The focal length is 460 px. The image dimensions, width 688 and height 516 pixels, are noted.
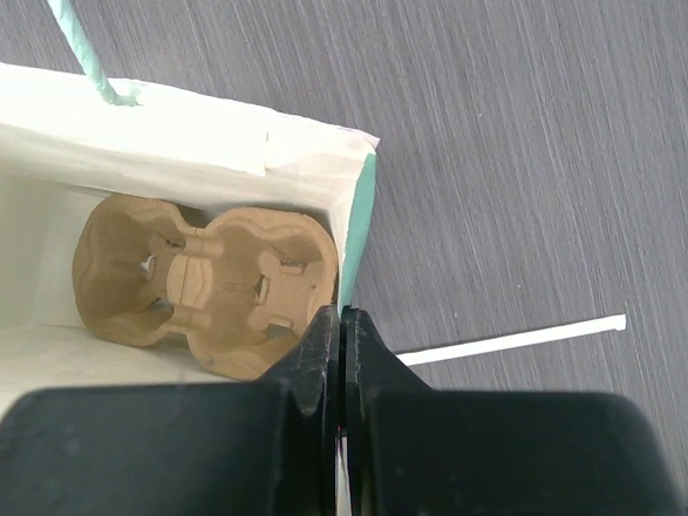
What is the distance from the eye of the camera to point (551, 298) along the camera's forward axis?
1.352 ft

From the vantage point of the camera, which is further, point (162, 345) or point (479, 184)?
point (479, 184)

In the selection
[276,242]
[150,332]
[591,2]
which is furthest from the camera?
[591,2]

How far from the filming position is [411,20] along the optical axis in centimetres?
38.0

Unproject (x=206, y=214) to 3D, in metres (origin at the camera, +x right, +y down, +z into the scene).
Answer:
(-0.099, -0.032, 0.335)

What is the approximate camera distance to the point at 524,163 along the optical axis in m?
0.40

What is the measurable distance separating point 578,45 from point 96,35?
398mm

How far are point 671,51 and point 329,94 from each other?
0.31 meters

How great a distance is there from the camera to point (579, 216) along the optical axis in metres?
0.41

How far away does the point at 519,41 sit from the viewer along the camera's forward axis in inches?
15.33

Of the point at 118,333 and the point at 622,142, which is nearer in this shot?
the point at 118,333

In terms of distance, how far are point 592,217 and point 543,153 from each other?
7.5cm

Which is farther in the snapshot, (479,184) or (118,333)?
(479,184)

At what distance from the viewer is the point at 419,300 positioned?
1.315ft

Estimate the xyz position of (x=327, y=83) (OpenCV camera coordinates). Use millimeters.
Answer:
(-13, -143, 378)

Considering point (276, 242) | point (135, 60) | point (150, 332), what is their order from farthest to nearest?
point (135, 60), point (150, 332), point (276, 242)

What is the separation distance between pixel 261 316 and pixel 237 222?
0.07m

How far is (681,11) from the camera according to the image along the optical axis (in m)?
0.40

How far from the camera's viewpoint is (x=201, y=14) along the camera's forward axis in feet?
1.20

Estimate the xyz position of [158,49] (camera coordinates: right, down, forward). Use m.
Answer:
(-0.146, -0.164, 0.364)

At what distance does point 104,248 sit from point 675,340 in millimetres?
504

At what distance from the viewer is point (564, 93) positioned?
397 millimetres

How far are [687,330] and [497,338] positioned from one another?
0.629 feet
